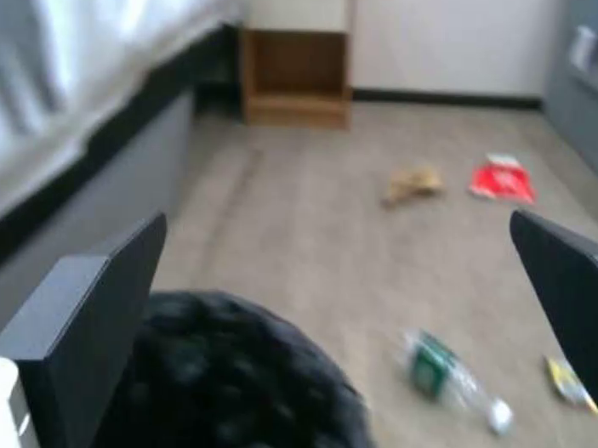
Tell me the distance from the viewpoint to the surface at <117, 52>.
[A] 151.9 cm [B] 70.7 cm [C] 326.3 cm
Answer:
[B]
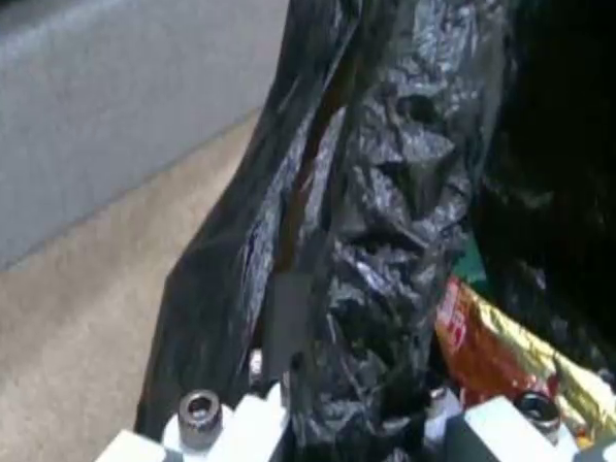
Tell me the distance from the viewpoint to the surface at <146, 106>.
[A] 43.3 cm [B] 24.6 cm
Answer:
[A]
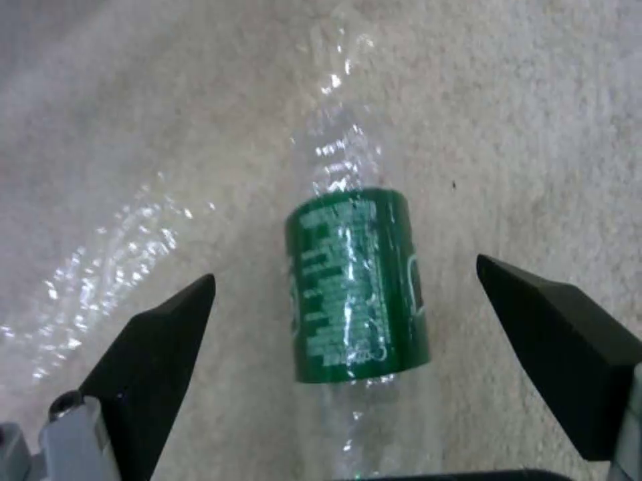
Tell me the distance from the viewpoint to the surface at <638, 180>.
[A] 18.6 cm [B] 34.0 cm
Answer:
[A]
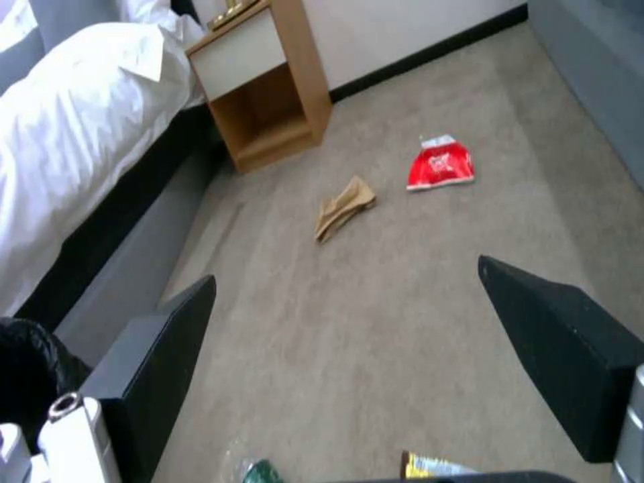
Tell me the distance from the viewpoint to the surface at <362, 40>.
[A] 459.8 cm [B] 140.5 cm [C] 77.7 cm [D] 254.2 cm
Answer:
[B]
